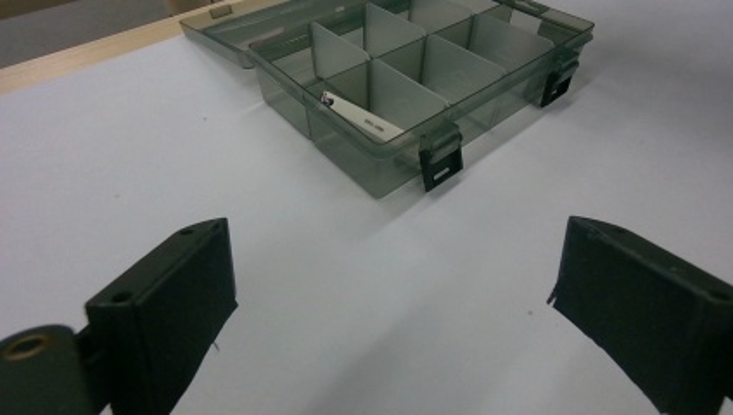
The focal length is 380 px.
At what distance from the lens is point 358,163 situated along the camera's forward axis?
204 mm

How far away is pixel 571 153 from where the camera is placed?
0.238m

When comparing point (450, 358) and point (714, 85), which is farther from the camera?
point (714, 85)

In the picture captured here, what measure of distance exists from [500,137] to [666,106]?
0.137 m

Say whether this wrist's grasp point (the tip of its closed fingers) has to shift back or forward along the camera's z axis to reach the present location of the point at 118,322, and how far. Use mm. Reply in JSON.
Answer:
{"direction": "back", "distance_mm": 54}

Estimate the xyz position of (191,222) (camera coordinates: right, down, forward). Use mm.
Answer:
(-94, 8, 201)

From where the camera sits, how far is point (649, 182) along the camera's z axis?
221mm

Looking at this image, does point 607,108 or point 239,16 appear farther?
point 239,16

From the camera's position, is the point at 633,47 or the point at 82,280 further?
the point at 633,47

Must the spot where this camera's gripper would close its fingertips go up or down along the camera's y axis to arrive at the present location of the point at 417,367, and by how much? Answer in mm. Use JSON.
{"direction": "down", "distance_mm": 58}

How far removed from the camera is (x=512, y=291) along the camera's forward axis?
175 mm

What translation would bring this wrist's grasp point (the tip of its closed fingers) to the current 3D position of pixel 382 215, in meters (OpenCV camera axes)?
(-0.001, -0.004, 0.090)

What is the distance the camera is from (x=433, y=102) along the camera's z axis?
0.205 metres

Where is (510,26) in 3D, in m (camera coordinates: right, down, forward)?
(0.095, -0.120, 0.246)

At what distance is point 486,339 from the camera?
160mm

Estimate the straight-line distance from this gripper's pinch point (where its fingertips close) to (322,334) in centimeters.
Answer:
7.3

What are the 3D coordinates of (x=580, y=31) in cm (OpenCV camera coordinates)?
(13.7, -11.3, 23.9)

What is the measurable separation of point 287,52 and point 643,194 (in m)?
0.239

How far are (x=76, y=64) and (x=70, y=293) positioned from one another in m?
0.275

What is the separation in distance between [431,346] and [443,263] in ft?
0.138

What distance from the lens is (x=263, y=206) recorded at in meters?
0.208

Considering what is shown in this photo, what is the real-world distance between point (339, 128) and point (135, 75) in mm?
208

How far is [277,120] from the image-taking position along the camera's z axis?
0.257 m

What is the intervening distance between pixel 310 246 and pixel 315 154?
69mm

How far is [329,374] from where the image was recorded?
151mm

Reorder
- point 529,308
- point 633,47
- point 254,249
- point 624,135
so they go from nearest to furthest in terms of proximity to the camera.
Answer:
point 529,308 < point 254,249 < point 624,135 < point 633,47

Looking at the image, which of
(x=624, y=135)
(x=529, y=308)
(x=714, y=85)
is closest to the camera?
(x=529, y=308)
